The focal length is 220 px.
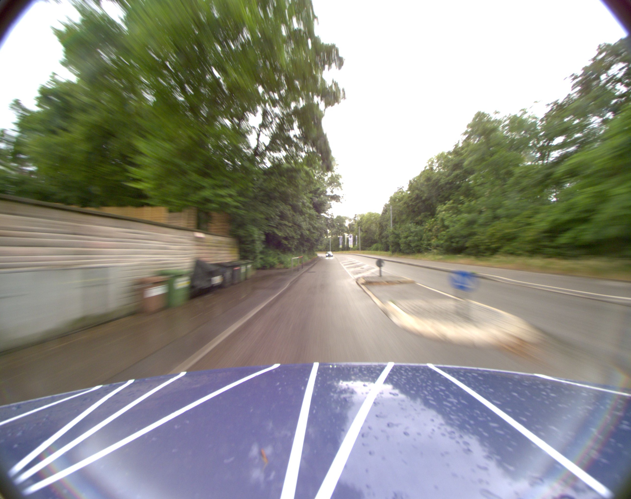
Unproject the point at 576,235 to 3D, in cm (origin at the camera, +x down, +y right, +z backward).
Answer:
(-76, 1167, -995)

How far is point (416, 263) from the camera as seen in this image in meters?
22.3

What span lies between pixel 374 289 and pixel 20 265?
9436 millimetres

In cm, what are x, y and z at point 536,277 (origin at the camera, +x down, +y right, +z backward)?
(122, 1046, -1056)

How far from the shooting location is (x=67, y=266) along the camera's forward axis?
4162 millimetres

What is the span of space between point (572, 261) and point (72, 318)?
19.1 m

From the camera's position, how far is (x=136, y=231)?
5711mm

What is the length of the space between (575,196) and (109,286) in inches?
791

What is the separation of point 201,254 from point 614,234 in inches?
611

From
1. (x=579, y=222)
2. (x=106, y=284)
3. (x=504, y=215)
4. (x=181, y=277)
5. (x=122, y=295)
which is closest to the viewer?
(x=106, y=284)

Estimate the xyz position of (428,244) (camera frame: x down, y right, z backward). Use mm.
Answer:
(-925, 13367, -26452)

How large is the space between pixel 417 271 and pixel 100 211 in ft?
82.5

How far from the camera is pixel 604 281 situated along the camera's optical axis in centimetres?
845

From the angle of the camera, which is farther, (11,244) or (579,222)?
(579,222)

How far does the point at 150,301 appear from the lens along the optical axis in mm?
5459

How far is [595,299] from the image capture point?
257 inches

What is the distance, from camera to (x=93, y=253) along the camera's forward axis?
461 centimetres

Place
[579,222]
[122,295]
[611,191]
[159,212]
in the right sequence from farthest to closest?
[159,212] → [579,222] → [611,191] → [122,295]

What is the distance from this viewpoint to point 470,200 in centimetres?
2129

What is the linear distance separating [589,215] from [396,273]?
30.4ft

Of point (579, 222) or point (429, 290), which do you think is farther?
point (579, 222)

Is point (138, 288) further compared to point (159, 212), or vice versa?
point (159, 212)

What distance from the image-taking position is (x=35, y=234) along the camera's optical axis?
3.70 metres
